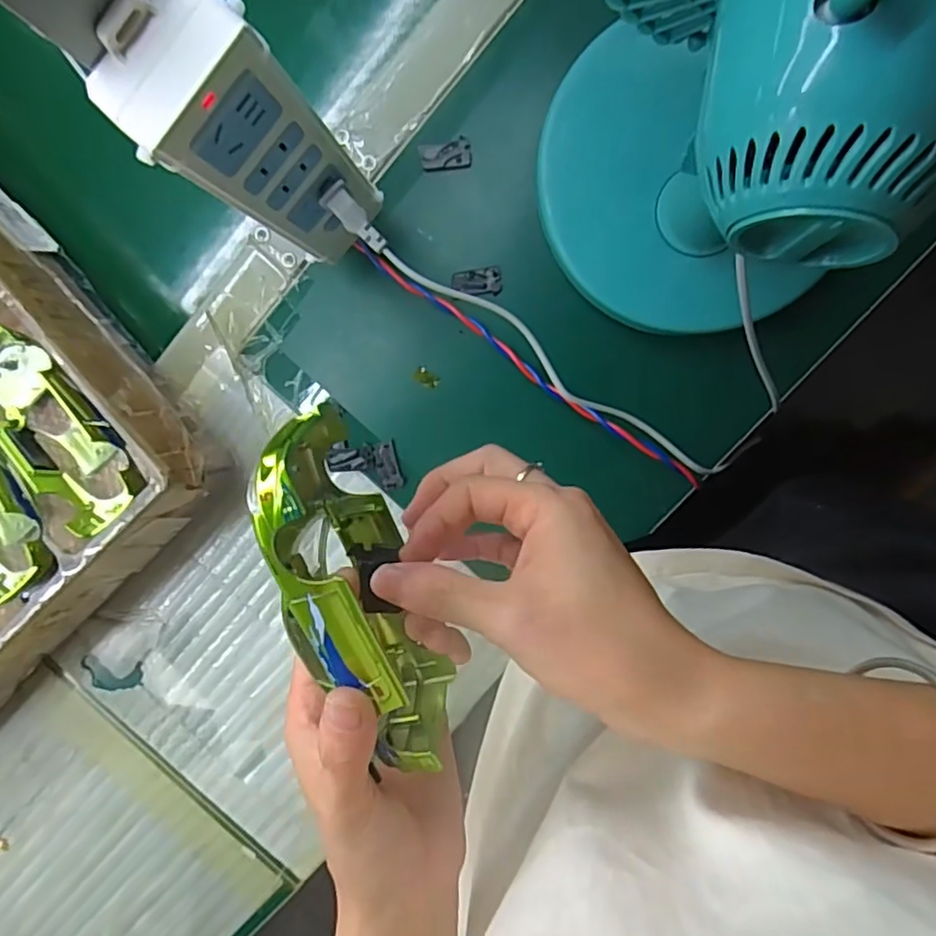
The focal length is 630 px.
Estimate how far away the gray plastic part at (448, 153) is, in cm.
41.9
